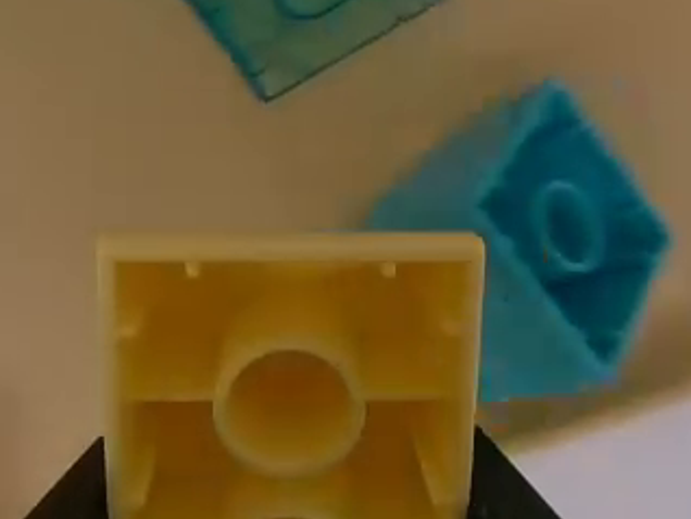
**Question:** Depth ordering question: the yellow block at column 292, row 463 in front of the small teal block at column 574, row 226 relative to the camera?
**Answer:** Yes

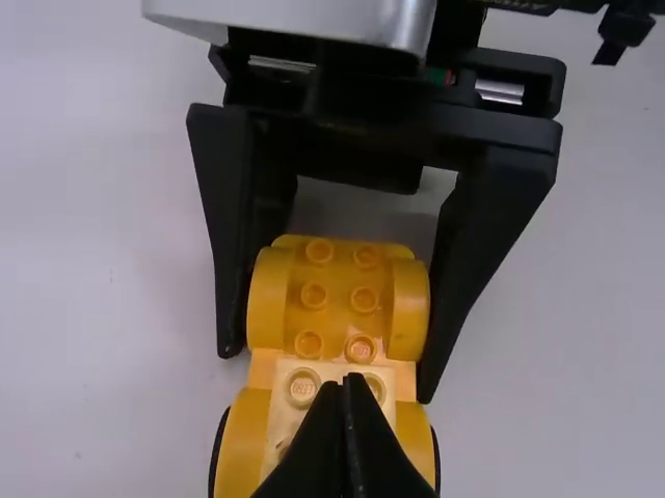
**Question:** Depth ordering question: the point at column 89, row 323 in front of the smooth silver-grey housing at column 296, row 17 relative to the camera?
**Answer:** No

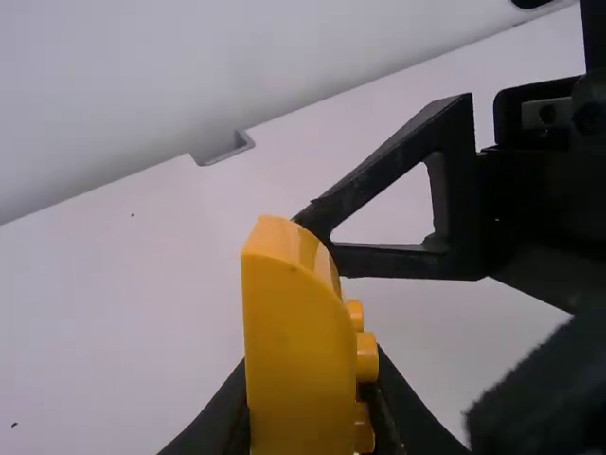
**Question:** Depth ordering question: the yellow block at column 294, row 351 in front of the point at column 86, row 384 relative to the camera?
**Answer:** Yes

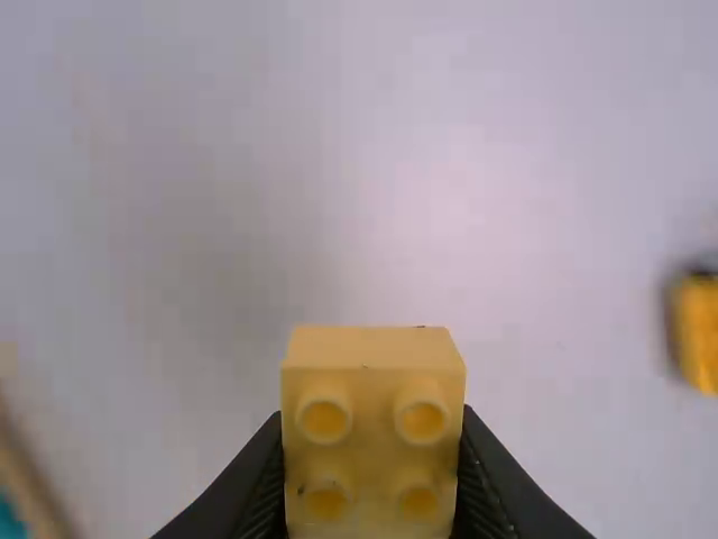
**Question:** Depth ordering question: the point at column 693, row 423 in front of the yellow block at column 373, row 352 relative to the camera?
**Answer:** No

